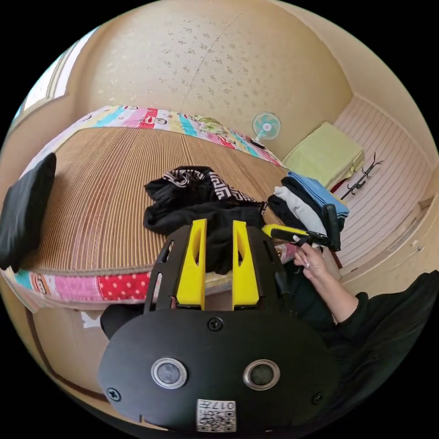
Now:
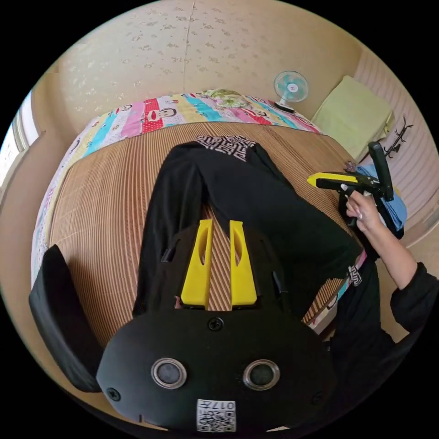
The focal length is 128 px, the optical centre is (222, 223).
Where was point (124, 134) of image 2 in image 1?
[125, 124]
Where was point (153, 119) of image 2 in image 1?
[149, 122]
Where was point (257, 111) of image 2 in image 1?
[228, 139]
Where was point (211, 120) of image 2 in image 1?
[188, 133]
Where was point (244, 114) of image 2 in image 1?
[217, 138]
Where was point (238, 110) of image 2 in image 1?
[212, 134]
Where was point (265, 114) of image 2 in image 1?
[234, 142]
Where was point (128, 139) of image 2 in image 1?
[127, 128]
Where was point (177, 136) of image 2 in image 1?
[158, 135]
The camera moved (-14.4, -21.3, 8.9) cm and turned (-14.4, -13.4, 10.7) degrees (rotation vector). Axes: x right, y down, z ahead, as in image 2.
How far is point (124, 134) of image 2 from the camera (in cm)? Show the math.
In image 1: (125, 124)
Lens distortion: too large to triangulate
Estimated depth ≈ 40.7 cm
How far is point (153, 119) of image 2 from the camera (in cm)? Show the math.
In image 1: (149, 122)
Lens distortion: too large to triangulate
Estimated depth ≈ 48.5 cm
